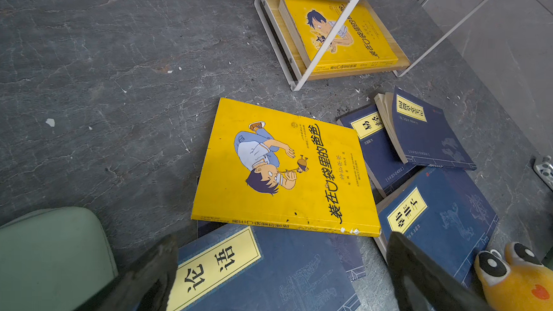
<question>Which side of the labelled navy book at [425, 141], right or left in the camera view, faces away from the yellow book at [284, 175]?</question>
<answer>right</answer>
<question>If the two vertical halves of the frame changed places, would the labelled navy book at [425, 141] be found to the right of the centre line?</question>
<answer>no</answer>
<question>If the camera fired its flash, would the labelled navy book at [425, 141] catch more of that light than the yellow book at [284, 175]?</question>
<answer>no</answer>
